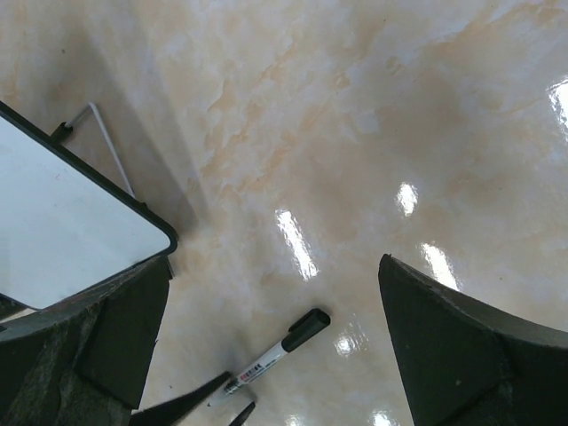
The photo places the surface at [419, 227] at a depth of 0.190 m.
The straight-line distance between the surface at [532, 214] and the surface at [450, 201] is 0.036 m.
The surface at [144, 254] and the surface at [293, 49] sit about 0.180 m from each other.
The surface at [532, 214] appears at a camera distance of 0.162 m.
